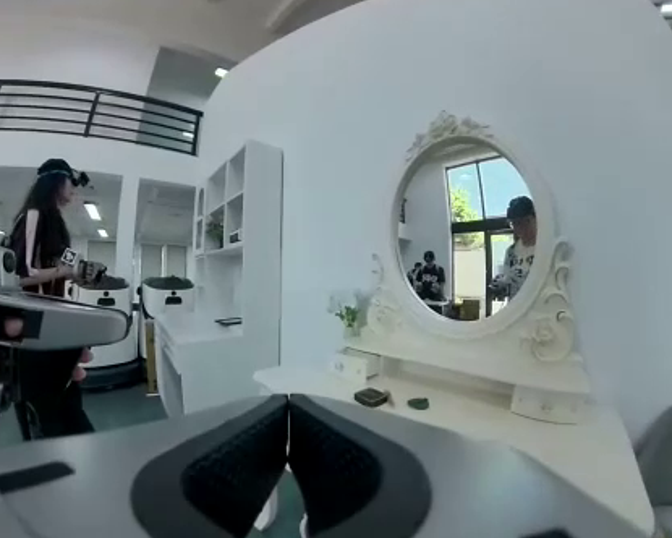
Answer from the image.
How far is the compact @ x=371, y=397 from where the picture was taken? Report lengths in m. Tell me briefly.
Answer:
The compact @ x=371, y=397 lies at roughly 0.585 meters from the camera.
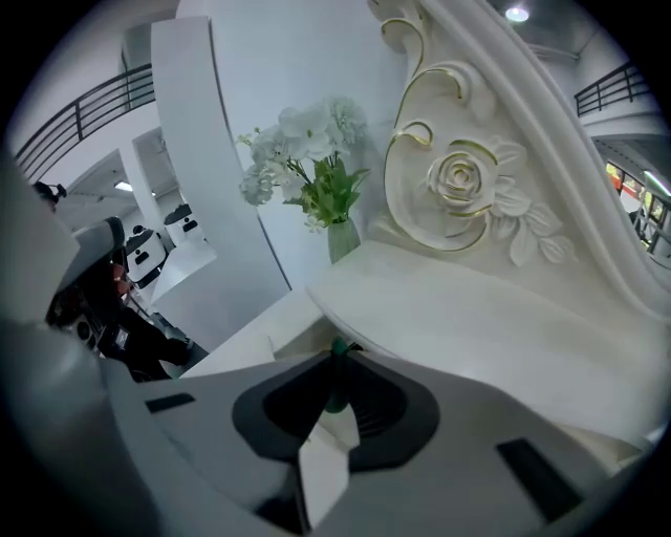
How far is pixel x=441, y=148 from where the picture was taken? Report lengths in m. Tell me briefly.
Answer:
Pixel x=441, y=148 lies at roughly 0.106 meters from the camera.
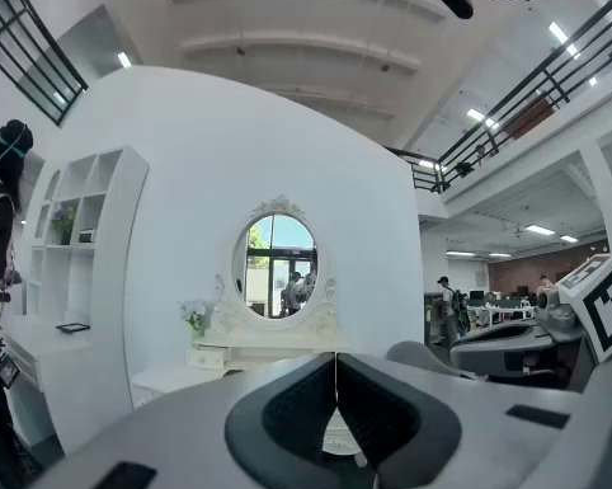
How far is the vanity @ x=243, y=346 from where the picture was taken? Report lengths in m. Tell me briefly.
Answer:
The vanity @ x=243, y=346 lies at roughly 0.792 meters from the camera.
